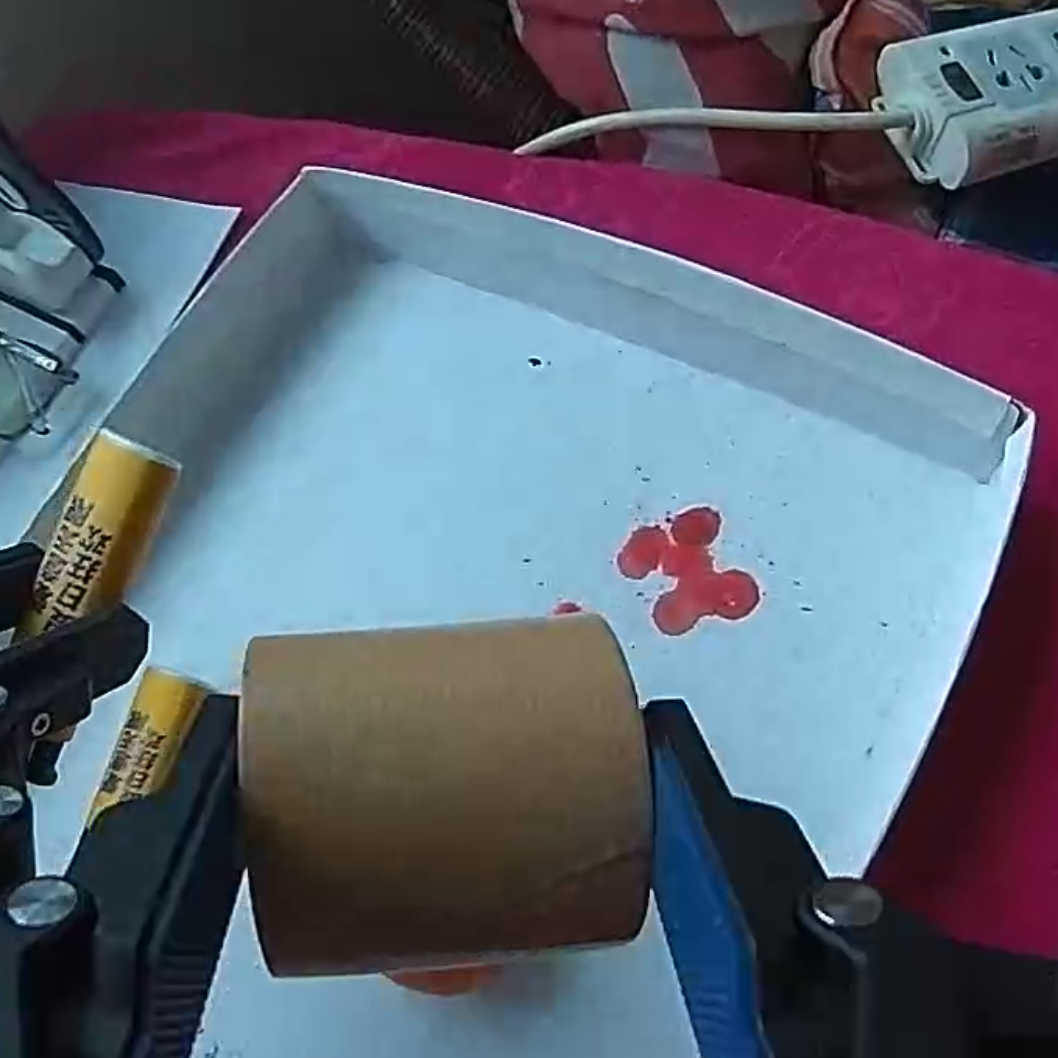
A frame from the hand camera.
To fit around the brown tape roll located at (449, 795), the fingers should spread 5 centimeters.
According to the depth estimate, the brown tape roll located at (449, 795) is 10 centimeters from the camera.
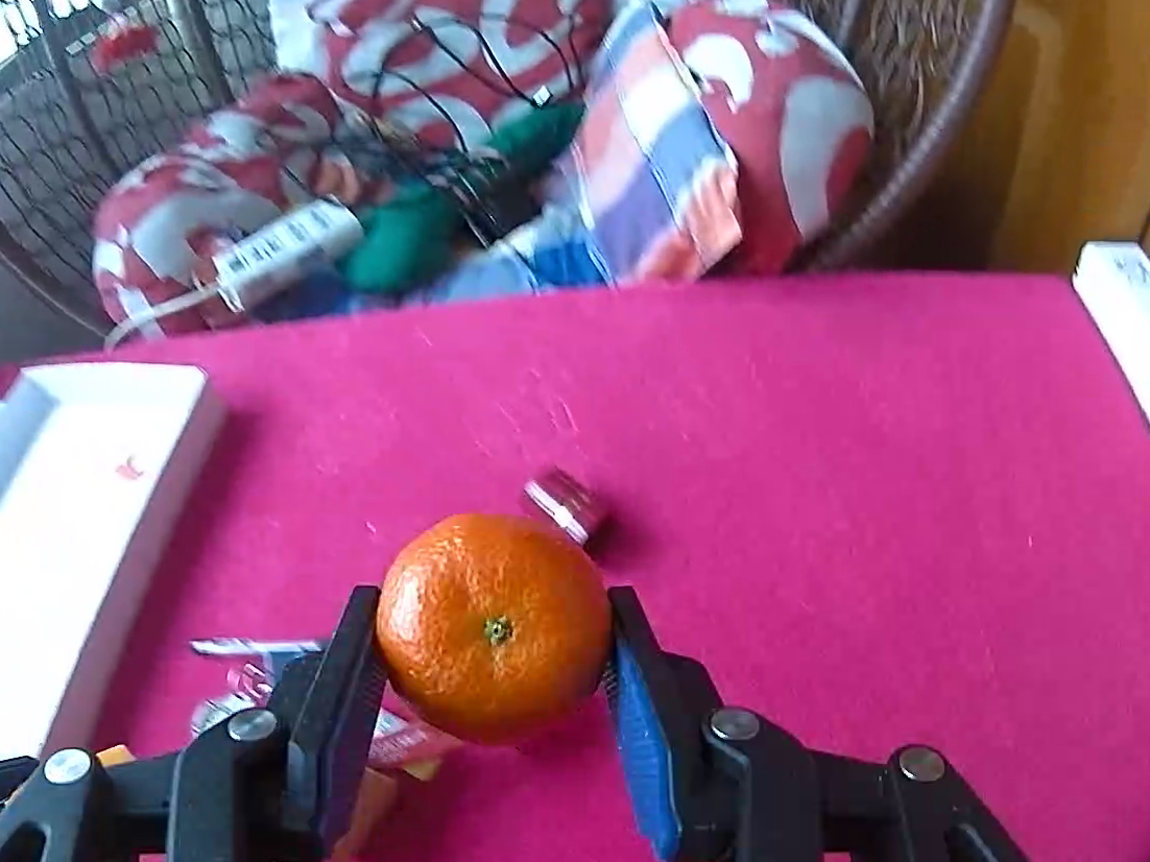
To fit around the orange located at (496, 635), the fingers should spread 4 centimeters.
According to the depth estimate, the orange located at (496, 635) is 10 centimeters from the camera.
